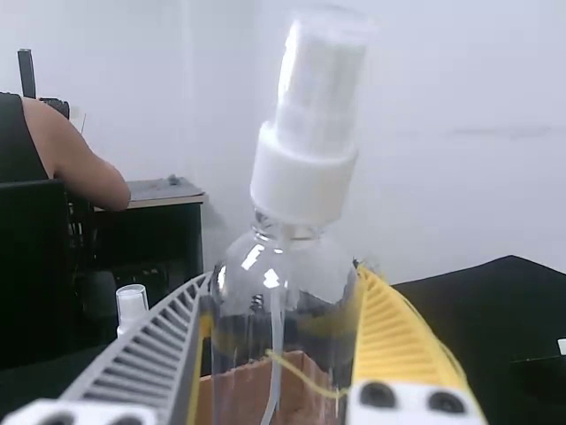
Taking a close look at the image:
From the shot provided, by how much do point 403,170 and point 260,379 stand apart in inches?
36.38

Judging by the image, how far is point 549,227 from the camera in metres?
0.722

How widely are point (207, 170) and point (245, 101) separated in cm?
37.1

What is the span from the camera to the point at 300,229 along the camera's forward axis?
0.105 m

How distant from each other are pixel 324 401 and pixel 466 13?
0.936m

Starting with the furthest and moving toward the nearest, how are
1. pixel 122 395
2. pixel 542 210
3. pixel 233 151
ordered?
pixel 233 151 > pixel 542 210 > pixel 122 395

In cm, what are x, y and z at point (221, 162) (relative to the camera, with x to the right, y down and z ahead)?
(-21.5, -19.0, 167.5)

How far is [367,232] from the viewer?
1.075 m

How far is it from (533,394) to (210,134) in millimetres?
1492

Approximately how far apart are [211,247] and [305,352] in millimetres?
1655

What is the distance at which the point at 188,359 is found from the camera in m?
0.093

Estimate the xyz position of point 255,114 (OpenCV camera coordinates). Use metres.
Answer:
(-0.066, -0.347, 1.492)

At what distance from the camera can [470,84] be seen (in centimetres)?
82.8

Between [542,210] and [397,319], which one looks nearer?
[397,319]

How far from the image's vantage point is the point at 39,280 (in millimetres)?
597

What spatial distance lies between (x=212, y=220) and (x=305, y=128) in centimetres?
165.5

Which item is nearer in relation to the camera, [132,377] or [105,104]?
[132,377]

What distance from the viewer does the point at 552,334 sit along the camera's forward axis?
0.501 m

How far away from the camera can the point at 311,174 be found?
0.094 metres

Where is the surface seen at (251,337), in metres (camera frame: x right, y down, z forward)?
(-0.006, 0.034, 0.107)

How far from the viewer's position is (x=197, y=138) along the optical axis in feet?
5.797

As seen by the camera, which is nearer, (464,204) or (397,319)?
(397,319)

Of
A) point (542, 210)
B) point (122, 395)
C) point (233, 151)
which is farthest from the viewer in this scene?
point (233, 151)
